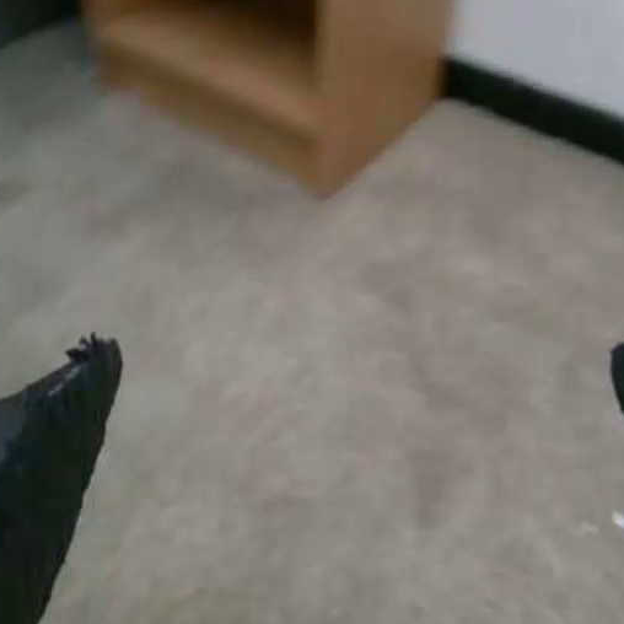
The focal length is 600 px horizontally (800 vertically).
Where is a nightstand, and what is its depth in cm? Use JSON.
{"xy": [281, 28], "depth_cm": 87.3}
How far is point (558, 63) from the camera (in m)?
0.813
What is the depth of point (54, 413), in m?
0.097
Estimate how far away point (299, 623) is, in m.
0.389
